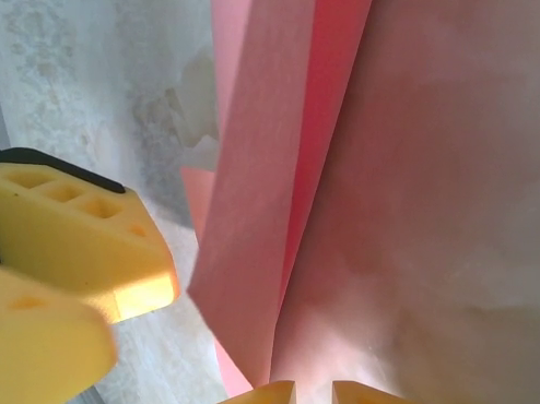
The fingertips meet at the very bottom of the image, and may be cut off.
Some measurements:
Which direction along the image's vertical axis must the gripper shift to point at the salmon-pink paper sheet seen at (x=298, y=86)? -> up
